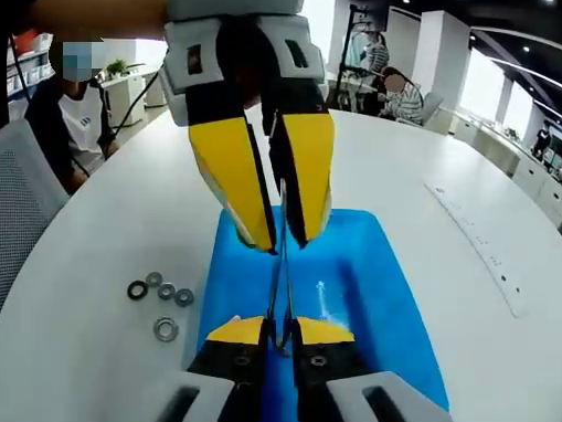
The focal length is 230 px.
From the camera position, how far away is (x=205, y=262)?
7.56 inches

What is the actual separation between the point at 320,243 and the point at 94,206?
0.279 meters

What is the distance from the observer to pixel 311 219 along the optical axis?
0.260 feet

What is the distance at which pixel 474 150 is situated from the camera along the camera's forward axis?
0.703m

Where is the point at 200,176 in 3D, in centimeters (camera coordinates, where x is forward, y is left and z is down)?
(30.3, 11.0, -4.8)

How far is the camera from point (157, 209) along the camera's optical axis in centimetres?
23.9

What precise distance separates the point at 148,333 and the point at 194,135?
0.144 metres

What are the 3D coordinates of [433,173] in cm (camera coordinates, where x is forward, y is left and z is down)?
(40.4, -31.4, -7.7)

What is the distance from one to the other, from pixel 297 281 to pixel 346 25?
458.7 centimetres

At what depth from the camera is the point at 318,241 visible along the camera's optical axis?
19.2cm

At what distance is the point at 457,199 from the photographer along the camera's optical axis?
0.335m

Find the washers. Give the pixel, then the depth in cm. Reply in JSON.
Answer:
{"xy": [166, 291], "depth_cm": 16.3}

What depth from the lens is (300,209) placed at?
0.079 meters

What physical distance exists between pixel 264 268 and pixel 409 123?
2.109 metres

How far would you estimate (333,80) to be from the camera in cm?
191.6

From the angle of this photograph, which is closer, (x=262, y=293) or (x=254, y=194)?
(x=254, y=194)

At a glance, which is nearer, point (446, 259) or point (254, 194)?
point (254, 194)

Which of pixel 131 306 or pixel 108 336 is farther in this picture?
pixel 131 306

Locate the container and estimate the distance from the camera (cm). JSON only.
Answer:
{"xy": [369, 275], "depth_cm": 16.7}
